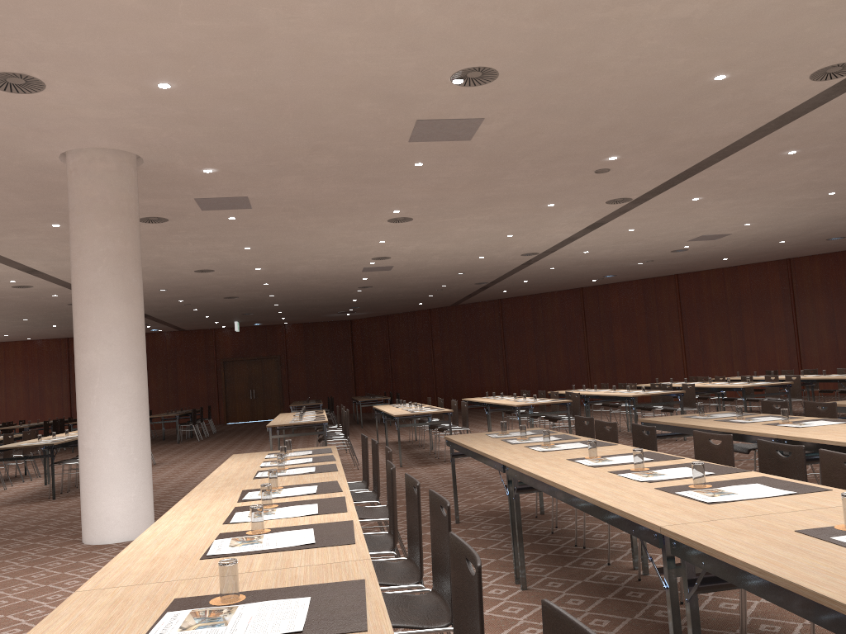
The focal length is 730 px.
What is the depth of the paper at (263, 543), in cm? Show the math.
Edges: (209, 548), (314, 535)
True size ≈ 41.7 cm
Size in pixels = √((314 − 209)² + (548 − 535)²) = 106 px
Distance from the camera = focal length × true size / size in pixels = 730 × 41.7 / 106 = 287.2 cm
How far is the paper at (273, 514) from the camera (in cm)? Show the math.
Edges: (231, 518), (318, 508)
True size ≈ 41.7 cm
Size in pixels = √((318 − 231)² + (518 − 508)²) = 88 px
Distance from the camera = focal length × true size / size in pixels = 730 × 41.7 / 88 = 345.9 cm
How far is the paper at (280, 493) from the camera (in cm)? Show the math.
Edges: (244, 496), (317, 489)
True size ≈ 41.5 cm
Size in pixels = √((317 − 244)² + (496 − 489)²) = 73 px
Distance from the camera = focal length × true size / size in pixels = 730 × 41.5 / 73 = 415.0 cm
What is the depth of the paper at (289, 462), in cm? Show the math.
Edges: (260, 464), (312, 459)
True size ≈ 41.5 cm
Size in pixels = √((312 − 260)² + (464 − 459)²) = 52 px
Distance from the camera = focal length × true size / size in pixels = 730 × 41.5 / 52 = 582.6 cm
